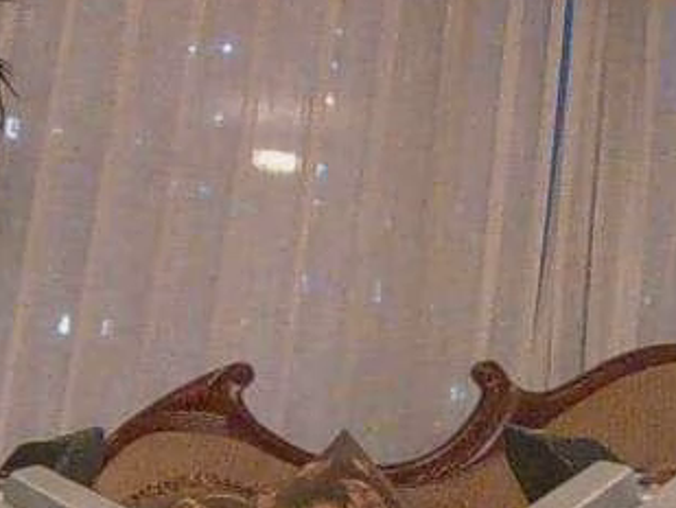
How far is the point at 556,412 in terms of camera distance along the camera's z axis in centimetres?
201.9

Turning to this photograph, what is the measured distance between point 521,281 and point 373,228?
0.48 m

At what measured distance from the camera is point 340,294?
102.03 inches

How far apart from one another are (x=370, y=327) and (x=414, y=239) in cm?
29.4

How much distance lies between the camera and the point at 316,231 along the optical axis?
2.59 meters

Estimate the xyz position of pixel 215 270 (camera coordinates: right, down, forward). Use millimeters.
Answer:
(-369, 48, 2550)

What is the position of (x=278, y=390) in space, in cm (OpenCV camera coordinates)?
(-18.0, 40.4, 255.7)

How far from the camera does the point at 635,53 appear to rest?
2786mm

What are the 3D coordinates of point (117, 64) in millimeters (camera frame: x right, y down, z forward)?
(-671, -573, 2554)

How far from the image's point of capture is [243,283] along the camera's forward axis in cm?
255.9

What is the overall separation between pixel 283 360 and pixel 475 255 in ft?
2.16

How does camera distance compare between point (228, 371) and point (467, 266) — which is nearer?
point (228, 371)

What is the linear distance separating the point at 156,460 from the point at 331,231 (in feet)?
3.24

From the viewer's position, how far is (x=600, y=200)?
8.992 ft

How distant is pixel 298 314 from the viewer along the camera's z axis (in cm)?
257.4

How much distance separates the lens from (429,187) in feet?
8.66

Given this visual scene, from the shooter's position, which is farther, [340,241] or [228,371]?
[340,241]

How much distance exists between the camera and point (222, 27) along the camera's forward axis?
2.60m

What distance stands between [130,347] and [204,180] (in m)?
0.54

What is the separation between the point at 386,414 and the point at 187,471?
90.1cm
